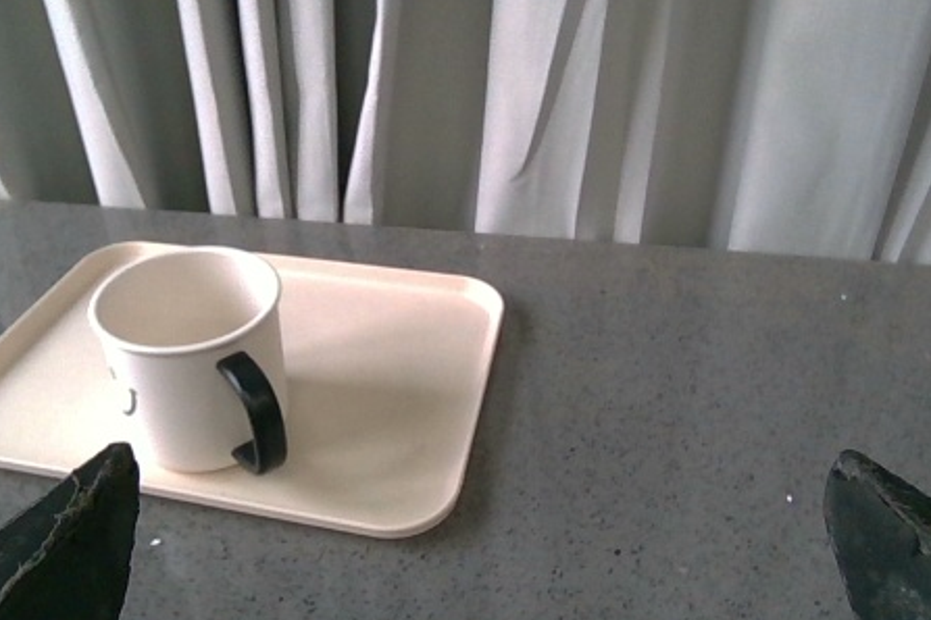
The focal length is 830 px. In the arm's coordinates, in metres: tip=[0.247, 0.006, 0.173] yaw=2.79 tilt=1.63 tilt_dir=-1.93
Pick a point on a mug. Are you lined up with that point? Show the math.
Mug: at (186, 319)
Where the gripper would land if lowered straight down: below the picture
Error right in the picture ≈ -0.140 m
Error up in the picture ≈ 0.319 m
Picture right, in the arm's axes = (cos(yaw), sin(yaw)) = (cos(2.79), sin(2.79)) = (-0.939, 0.344)
Picture up, in the arm's axes = (-sin(yaw), cos(yaw)) = (-0.344, -0.939)
Move = error right × picture right + error up × picture up = -0.140 × (-0.939, 0.344) + 0.319 × (-0.344, -0.939) = (0.022, -0.348) m
Target = tip + move = (0.247, 0.006) + (0.022, -0.348) = (0.269, -0.342) m
Distance to move = √(0.022² + (-0.348)²) = 0.349 m
Lined up (within 0.02 m)? 0.349 ≥ 0.02, so no
